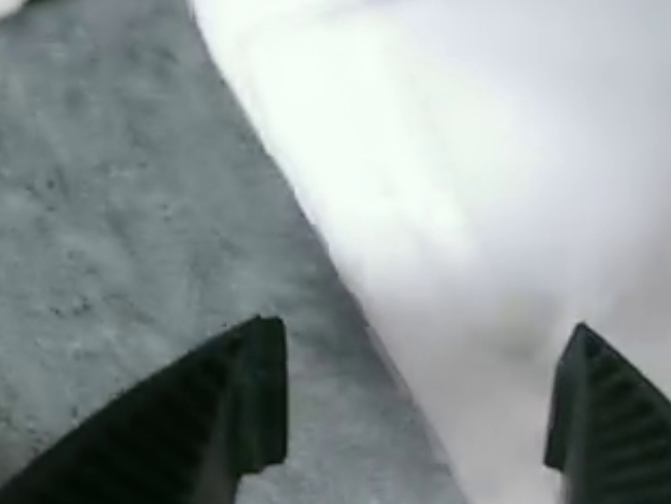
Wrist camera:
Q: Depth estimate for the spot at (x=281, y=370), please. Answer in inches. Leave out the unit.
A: 5.0
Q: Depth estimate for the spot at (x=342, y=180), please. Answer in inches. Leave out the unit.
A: 4.9
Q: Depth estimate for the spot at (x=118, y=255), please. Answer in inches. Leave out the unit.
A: 5.5
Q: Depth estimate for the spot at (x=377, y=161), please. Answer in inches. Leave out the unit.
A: 4.8
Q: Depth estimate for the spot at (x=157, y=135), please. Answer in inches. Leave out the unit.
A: 4.9
